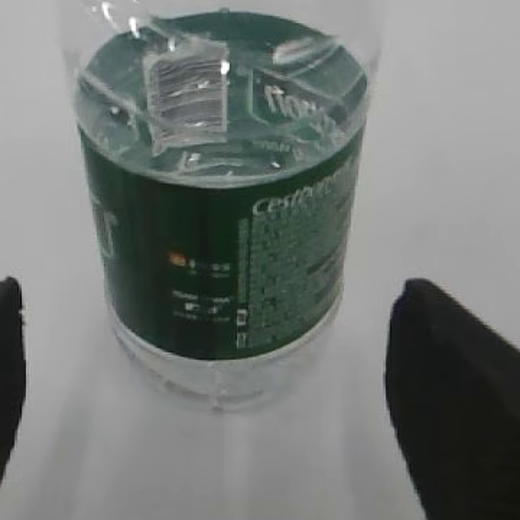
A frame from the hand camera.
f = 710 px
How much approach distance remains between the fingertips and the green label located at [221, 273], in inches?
0.6 inches

